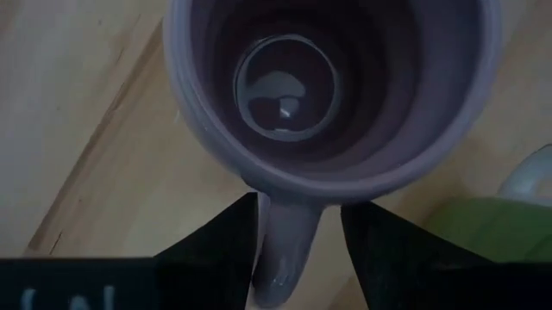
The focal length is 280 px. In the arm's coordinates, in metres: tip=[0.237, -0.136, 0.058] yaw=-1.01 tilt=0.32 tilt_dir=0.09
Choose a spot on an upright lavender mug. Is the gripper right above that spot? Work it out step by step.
Upright lavender mug: pixel (332, 95)
Where the gripper would land: (303, 206)
Gap right in the picture ≈ 0.022 m
Gap up in the picture ≈ 0.048 m
Picture right, in the arm's axes = (cos(yaw), sin(yaw)) = (cos(-1.01), sin(-1.01)) = (0.532, -0.847)
Picture up, in the arm's axes = (-sin(yaw), cos(yaw)) = (0.847, 0.532)
Move = gap right × picture right + gap up × picture up = 0.022 × (0.532, -0.847) + 0.048 × (0.847, 0.532) = (0.052, 0.007) m
New position = tip + move = (0.237, -0.136) + (0.052, 0.007) = (0.289, -0.129) m
Distance to move = √(0.052² + 0.007²) = 0.052 m
Lined up (within 0.02 m)? 0.052 ≥ 0.02, so no
